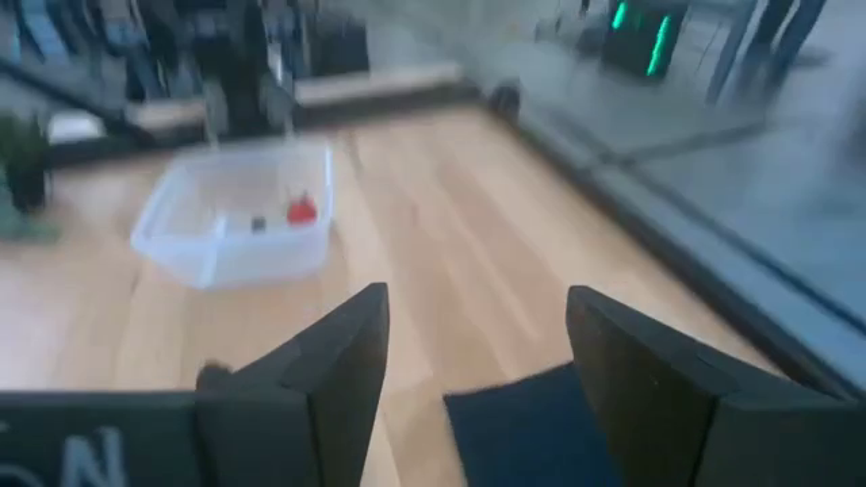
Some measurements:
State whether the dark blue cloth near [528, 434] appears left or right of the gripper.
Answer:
That's right.
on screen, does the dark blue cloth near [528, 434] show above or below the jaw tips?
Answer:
In the picture, the dark blue cloth near [528, 434] is below the jaw tips.
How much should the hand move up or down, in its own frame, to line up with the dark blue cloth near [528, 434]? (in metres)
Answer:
Move the gripper 0.150 m down.
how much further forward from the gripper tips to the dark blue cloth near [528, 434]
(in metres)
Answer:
Looks like 0.114 m.
